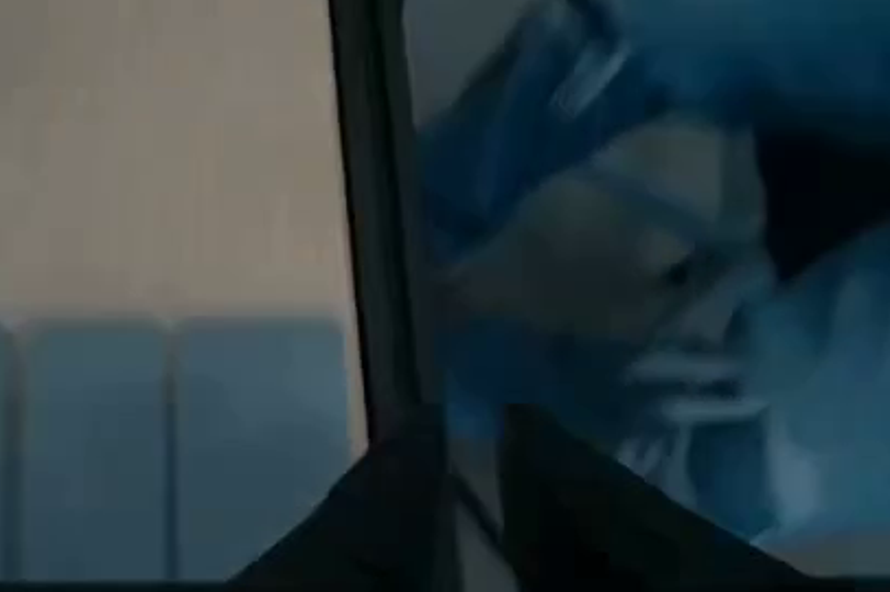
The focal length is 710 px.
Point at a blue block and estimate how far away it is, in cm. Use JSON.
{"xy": [95, 522], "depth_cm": 16.0}
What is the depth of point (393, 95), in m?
0.200
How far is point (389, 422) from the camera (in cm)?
18.5
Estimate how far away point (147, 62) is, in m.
0.182
